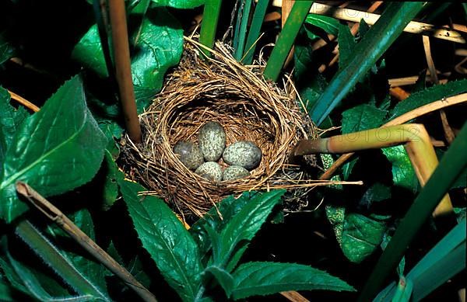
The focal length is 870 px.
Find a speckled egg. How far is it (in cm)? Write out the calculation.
Location: (212, 140)
Edges: (212, 122), (212, 161)
Span in pixels = 161 − 122 = 39 px
Real span ≈ 2.3 cm
Distance from the camera = focal length × real span / span in pixels = 870 × 2.3 / 39 = 51.3 cm
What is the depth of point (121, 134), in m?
0.43
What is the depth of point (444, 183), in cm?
31.0
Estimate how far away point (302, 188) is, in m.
0.45
